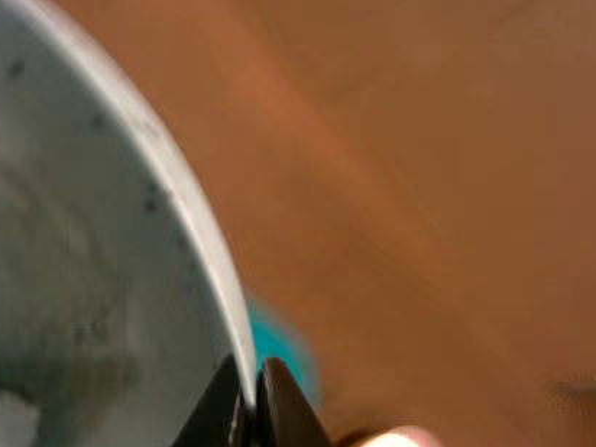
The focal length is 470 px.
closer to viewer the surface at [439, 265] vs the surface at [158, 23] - The surface at [158, 23]
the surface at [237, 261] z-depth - 13.7 inches
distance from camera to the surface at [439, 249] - 22.0 inches
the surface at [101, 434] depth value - 4.7 inches
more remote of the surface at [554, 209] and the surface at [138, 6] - The surface at [554, 209]
